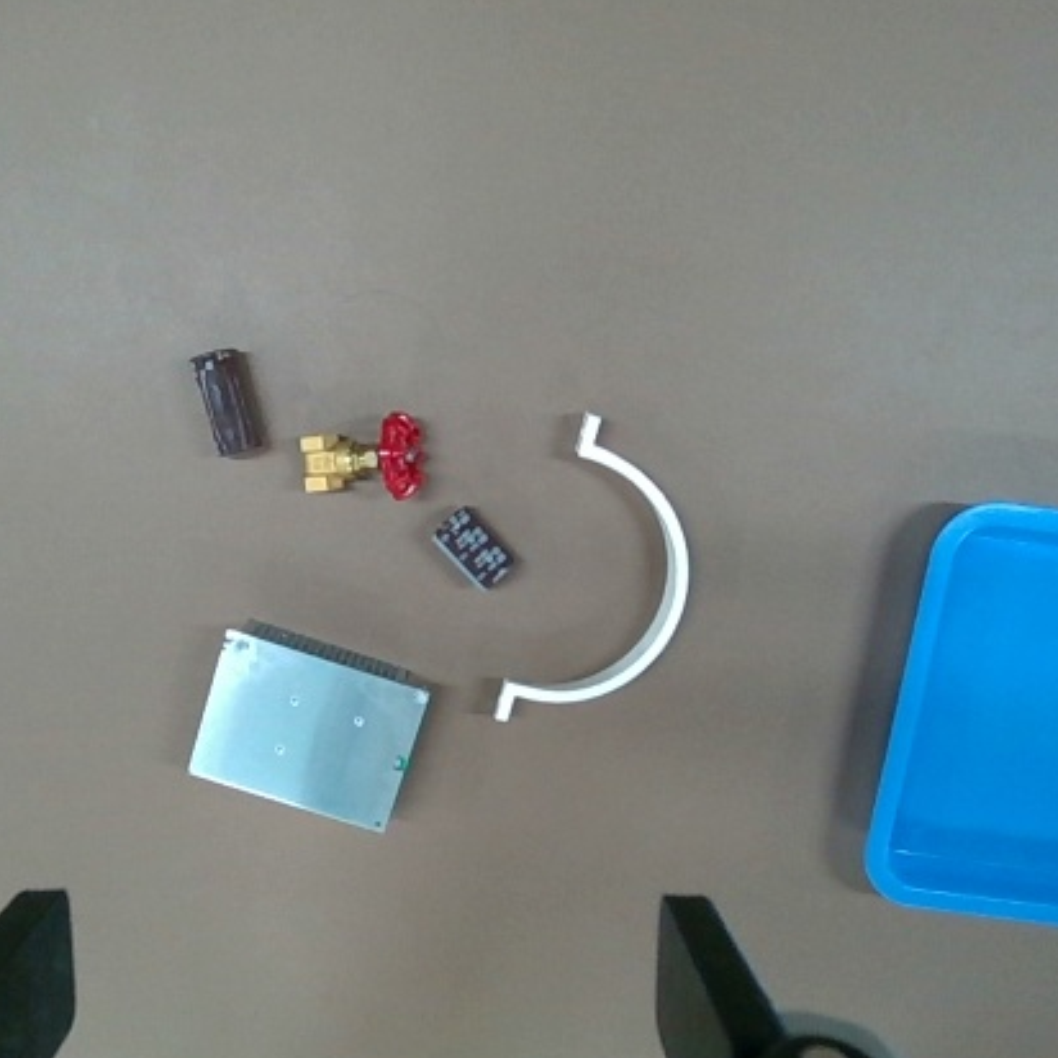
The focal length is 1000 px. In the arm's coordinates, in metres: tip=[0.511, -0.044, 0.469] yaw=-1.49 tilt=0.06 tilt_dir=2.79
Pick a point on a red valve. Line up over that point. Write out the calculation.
Red valve: at (404, 435)
Going straight down, the gripper lands at: (428, 567)
Gap right in the image ≈ -0.012 m
Gap up in the image ≈ 0.084 m
Image right, in the arm's axes = (cos(yaw), sin(yaw)) = (cos(-1.49), sin(-1.49)) = (0.081, -0.997)
Image up, in the arm's axes = (-sin(yaw), cos(yaw)) = (0.997, 0.081)
Move = gap right × image right + gap up × image up = -0.012 × (0.081, -0.997) + 0.084 × (0.997, 0.081) = (0.083, 0.019) m
Goal = tip + move = (0.511, -0.044) + (0.083, 0.019) = (0.594, -0.025) m
Distance to move = √(0.083² + 0.019²) = 0.085 m
Already lined up (within 0.02 m)? 0.085 ≥ 0.02, so no
